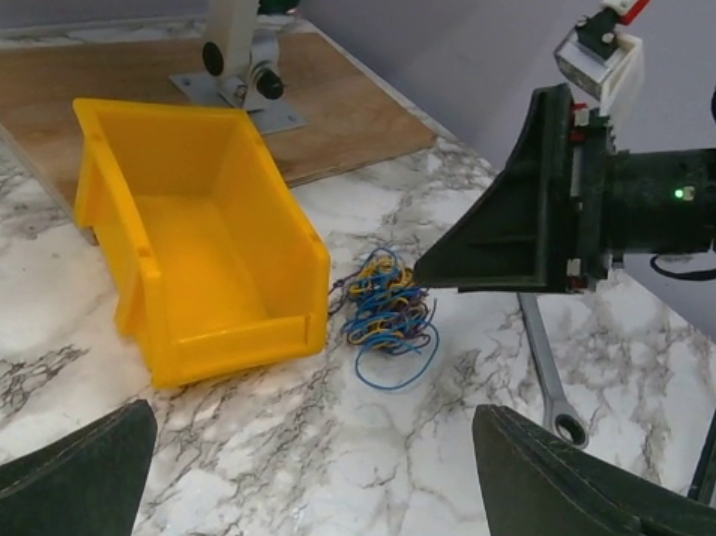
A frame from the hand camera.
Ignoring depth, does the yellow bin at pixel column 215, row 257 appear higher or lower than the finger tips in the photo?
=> Higher
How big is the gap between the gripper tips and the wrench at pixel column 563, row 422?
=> Around 37.9 centimetres
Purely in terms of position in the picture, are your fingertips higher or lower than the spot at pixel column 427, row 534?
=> Higher
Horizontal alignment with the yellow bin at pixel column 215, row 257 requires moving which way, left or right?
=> Left
